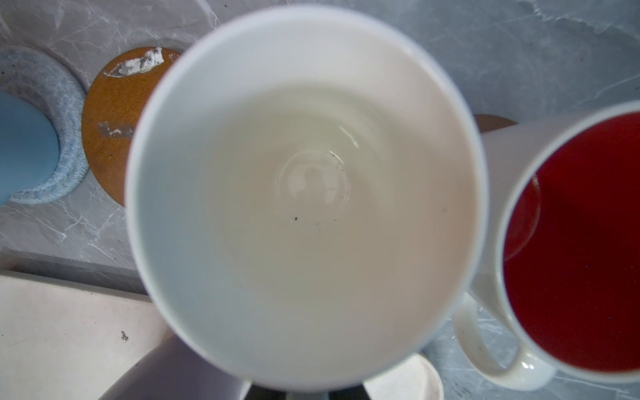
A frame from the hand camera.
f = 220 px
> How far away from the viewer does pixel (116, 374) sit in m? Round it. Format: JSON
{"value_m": 0.19}
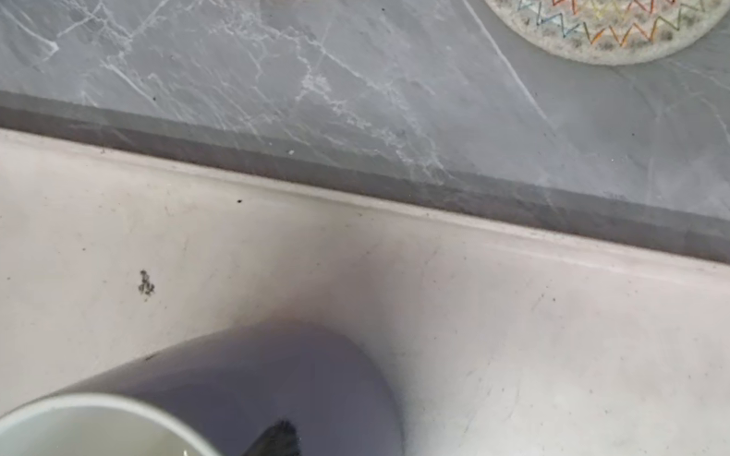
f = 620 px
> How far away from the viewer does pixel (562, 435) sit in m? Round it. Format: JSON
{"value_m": 0.20}
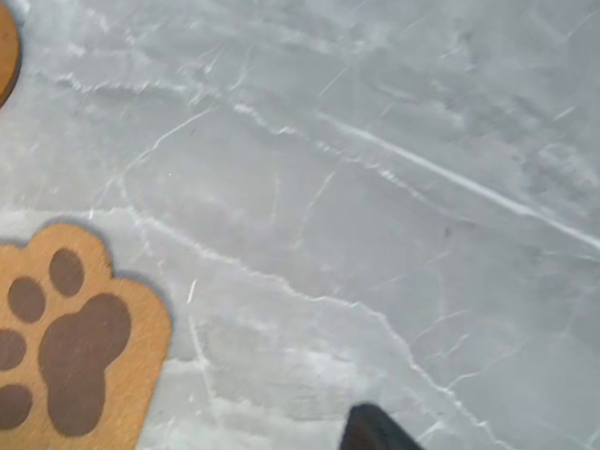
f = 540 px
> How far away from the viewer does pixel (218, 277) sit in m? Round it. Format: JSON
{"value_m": 0.31}
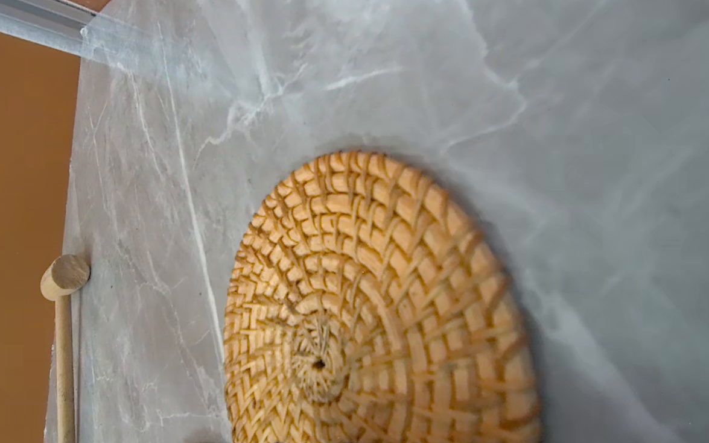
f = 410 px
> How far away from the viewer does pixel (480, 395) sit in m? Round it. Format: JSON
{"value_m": 0.08}
